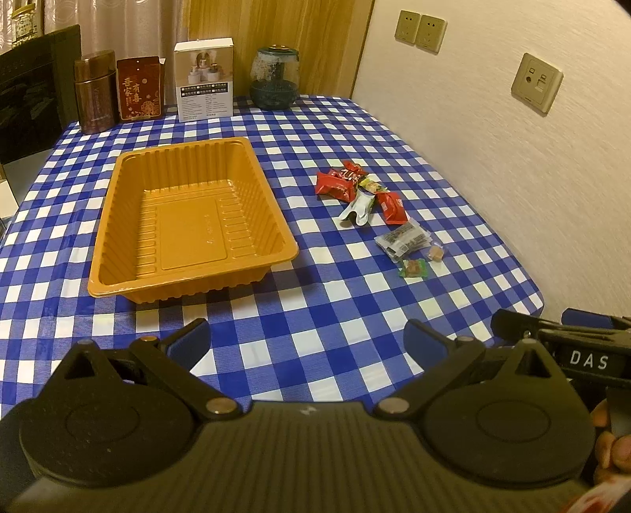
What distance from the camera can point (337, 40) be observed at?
69.6cm

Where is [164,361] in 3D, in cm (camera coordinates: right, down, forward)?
(-4.3, 3.3, 7.6)

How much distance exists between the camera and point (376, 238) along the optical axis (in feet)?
1.310

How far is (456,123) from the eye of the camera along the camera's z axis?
520 millimetres

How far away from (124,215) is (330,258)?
0.917ft

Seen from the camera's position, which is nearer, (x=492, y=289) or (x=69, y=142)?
(x=492, y=289)

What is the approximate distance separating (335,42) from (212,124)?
44.3 cm

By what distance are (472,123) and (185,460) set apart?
63.3 centimetres

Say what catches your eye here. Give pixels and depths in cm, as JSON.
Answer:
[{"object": "tray", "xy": [189, 221], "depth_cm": 38.7}]

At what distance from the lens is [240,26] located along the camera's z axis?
58.2 cm

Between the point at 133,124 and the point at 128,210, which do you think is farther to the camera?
the point at 133,124

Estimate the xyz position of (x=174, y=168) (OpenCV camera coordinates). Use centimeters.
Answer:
(-21.0, -12.8, 42.0)

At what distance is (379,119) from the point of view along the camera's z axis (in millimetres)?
758

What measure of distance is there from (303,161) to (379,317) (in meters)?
0.337

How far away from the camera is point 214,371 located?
0.835 feet

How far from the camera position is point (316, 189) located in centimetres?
45.5

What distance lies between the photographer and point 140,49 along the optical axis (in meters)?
1.077

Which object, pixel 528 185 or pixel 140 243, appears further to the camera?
pixel 528 185
